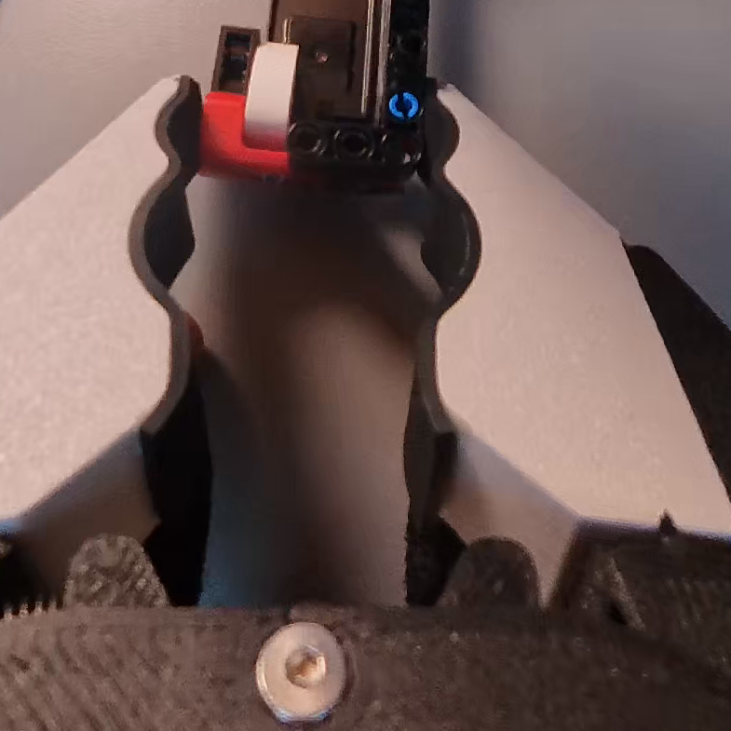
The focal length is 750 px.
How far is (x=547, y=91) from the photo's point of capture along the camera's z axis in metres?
0.155

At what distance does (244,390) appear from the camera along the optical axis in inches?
5.89

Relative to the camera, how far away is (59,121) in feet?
0.494

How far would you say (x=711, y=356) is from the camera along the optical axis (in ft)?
0.277

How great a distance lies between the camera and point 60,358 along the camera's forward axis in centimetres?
7.8

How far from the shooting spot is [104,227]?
0.092 meters

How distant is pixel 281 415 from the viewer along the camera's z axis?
0.150m

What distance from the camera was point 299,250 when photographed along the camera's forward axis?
0.151 m

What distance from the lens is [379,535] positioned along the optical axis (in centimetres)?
14.9
